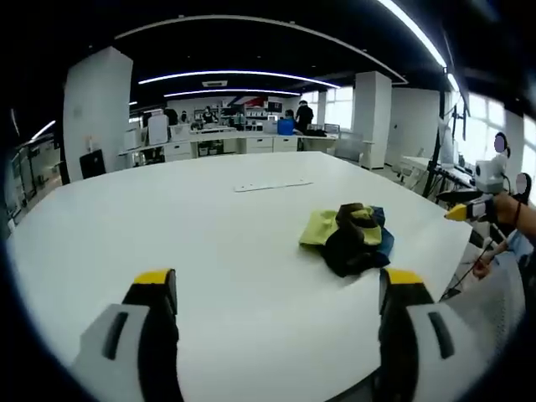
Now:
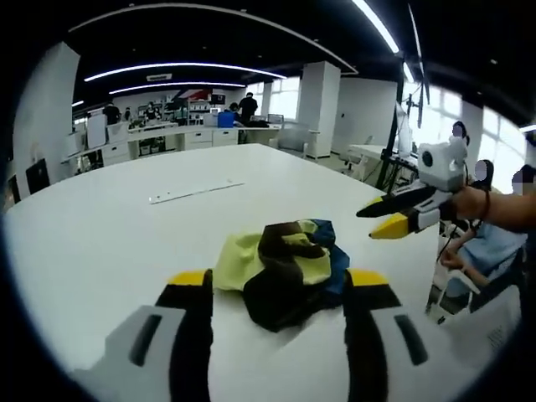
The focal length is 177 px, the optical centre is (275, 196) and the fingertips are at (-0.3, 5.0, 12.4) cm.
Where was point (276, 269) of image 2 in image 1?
[348, 228]
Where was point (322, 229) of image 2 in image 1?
[376, 212]
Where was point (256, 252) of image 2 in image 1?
[334, 221]
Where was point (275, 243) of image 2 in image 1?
[346, 216]
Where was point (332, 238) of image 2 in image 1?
[382, 219]
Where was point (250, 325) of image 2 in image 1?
[326, 270]
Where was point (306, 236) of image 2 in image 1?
[367, 212]
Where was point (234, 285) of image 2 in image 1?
[320, 240]
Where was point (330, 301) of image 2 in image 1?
[379, 260]
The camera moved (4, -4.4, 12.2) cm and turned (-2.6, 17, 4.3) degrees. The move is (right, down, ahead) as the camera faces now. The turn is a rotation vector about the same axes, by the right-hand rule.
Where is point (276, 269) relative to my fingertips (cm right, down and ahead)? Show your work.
Same point in image 1: (348, 228)
Lens distortion: small
Corrected for the turn = (348, 228) rotated by (2.6, -17, -4.3) degrees = (293, 214)
Disparity in y = 214 - 269 = -55 px
Pixels from centre = 214 - 196 = 18 px
Depth = (focal length * move down - pixels from centre * move ahead) / disparity = (177 * (-4.4) - 18 * 12.2) / (-55) = (-778.8 - 219.6) / (-55) = -998.4 / (-55) = 18.2 cm
Right of the camera ≈ 0.0 cm
Down from the camera ≈ 7.9 cm
From the fingertips = (right, down, depth) - fingertips = (0.0, 7.9, 18.2) - (-0.3, 5.0, 12.4) = (0.3, 2.9, 5.8) cm
Between the fingers? no
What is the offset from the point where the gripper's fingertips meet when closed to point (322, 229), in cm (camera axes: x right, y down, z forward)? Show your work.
Same point in image 1: (376, 212)
Lens distortion: significant, but it mostly cancels in the depth
Corrected for the turn = (376, 212) rotated by (2.6, -17, -4.3) degrees = (315, 198)
Disparity in y = 198 - 229 = -31 px
Pixels from centre = 198 - 196 = 2 px
Depth = (focal length * move down - pixels from centre * move ahead) / disparity = (177 * (-4.4) - 2 * 12.2) / (-31) = (-778.8 - 24.4) / (-31) = -803.2 / (-31) = 25.9 cm
Right of the camera = (x - centre x) * depth / focal length = (322 - 275) * 25.9 / 177 = 6.9 cm
Down from the camera = (y - centre y) * depth / focal length = (229 - 196) * 25.9 / 177 = 4.8 cm
From the fingertips = (right, down, depth) - fingertips = (6.9, 4.8, 25.9) - (-0.3, 5.0, 12.4) = (7.2, -0.2, 13.5) cm
Between the fingers? no
